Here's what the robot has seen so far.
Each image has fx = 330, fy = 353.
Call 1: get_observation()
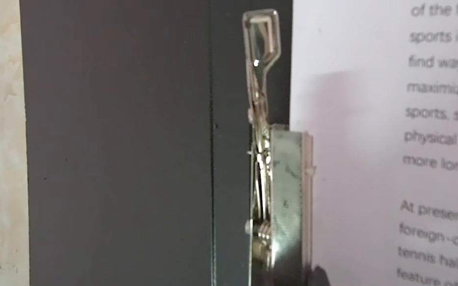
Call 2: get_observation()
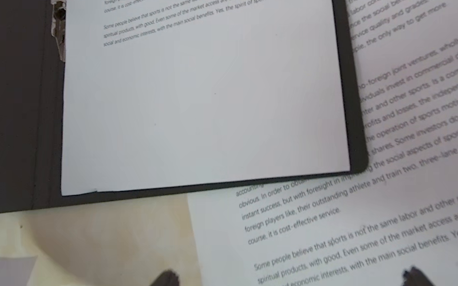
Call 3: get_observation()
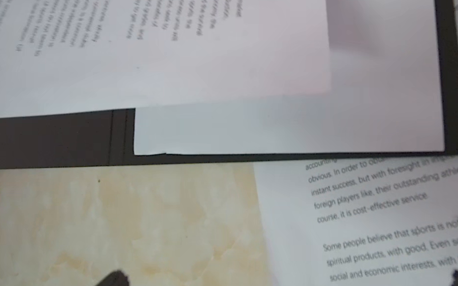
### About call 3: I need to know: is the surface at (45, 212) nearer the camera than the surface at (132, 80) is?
Nope.

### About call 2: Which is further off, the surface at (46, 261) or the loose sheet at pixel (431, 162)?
The surface at (46, 261).

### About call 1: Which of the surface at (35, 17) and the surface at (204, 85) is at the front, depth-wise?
The surface at (204, 85).

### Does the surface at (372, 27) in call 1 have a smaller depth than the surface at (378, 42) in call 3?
Yep.

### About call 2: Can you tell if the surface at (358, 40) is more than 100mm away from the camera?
Yep.

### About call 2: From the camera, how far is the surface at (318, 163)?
Approximately 171mm.

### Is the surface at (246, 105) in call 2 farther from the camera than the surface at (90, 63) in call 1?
Nope.

